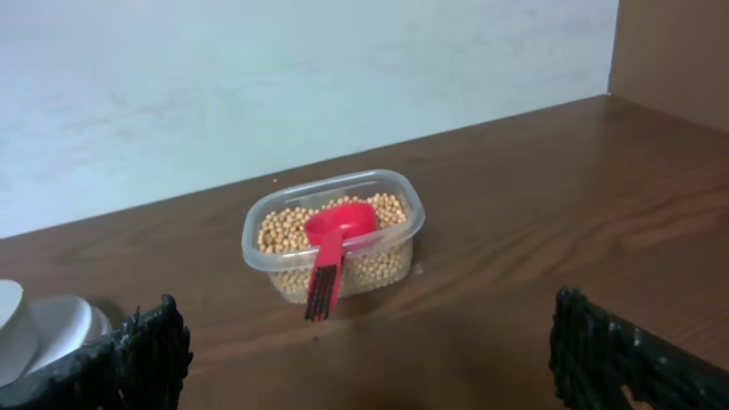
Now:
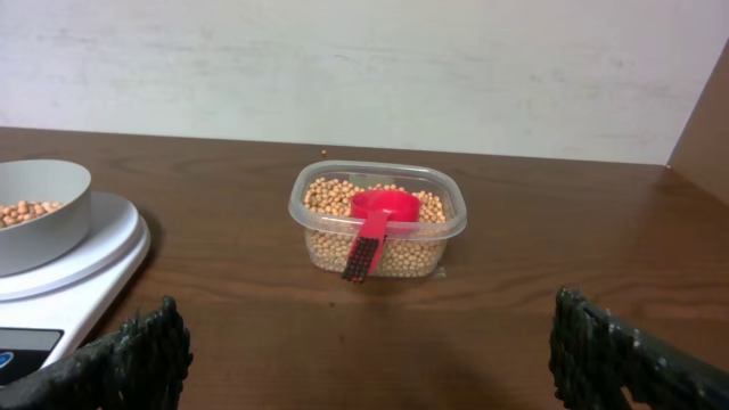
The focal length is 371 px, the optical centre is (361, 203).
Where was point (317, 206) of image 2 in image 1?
[273, 244]
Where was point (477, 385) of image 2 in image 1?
[479, 378]
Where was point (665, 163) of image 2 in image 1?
[606, 91]
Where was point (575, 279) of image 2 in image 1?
[550, 235]
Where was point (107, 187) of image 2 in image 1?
[59, 286]
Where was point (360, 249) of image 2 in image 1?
[319, 282]
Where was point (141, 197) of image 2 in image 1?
[97, 286]
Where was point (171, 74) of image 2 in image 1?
[96, 150]
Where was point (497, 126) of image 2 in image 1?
[437, 105]
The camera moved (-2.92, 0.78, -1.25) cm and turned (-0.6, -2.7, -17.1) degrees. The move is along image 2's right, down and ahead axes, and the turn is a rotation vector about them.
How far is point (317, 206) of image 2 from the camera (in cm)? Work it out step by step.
Same point in image 1: (273, 244)
Lens distortion: small
Without the rotation = (273, 244) rotated by (0.6, 2.7, 17.1) degrees = (284, 215)
Shift in x = 284 - 317 = -33 px
Pixels from centre = 284 - 361 = -77 px
Depth = (focal length · move right - pixels from centre · move ahead) / shift = (371 · (-2.92) - (-77) · (-1.25)) / (-33) = (-1083.32 - 96.25) / (-33) = -1179.57 / (-33) = 35.7 cm
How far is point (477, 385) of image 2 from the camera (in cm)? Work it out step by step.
Same point in image 1: (479, 378)
Lens distortion: small
Without the rotation = (479, 378) rotated by (0.6, 2.7, 17.1) degrees = (441, 405)
Shift in x = 441 - 477 = -36 px
Pixels from centre = 441 - 361 = 80 px
Depth = (focal length · move right - pixels from centre · move ahead) / shift = (371 · (-2.92) - 80 · (-1.25)) / (-36) = (-1083.32 - (-100)) / (-36) = -983.32 / (-36) = 27.3 cm
